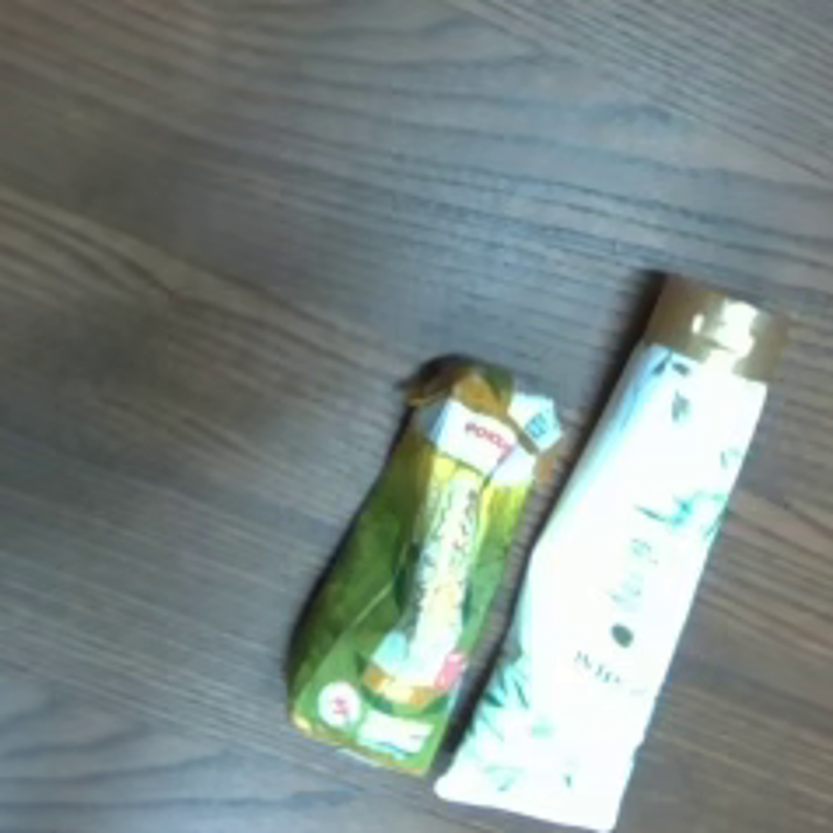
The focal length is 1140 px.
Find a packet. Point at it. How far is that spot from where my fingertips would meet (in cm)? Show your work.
Where the fingertips would meet: pixel (500, 655), depth ≈ 9.5 cm
Packet: pixel (400, 610), depth ≈ 37.8 cm
Ahead = object depth − fingertip depth = 37.8 − 9.5 = 28.3 cm
Right of the fingertips ≈ -3.6 cm
Down from the fingertips ≈ 8.5 cm
Distance = √(ahead² + right² + down²) = √(28.3² + (-3.6)² + 8.5²) = 29.8 cm
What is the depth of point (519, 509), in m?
0.403
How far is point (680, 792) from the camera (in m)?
0.446
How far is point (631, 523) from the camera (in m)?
0.405
